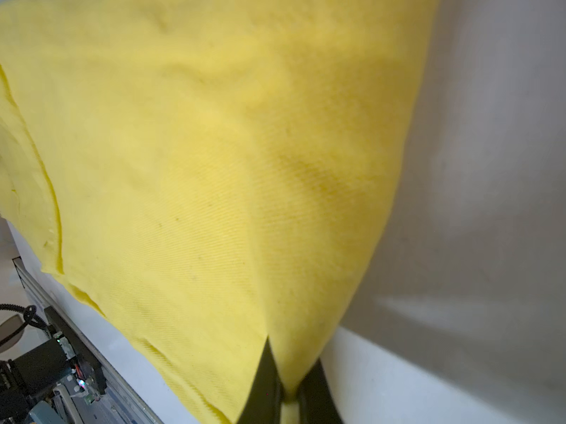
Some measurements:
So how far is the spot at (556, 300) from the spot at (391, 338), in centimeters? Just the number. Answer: 4.8
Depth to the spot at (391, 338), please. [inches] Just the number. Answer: 3.6
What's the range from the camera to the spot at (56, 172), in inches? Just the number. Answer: 7.5
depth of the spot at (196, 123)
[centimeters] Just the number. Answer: 8.4
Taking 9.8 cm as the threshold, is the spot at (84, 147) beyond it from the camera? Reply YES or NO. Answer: YES
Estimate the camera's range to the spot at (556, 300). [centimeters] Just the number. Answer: 6.0
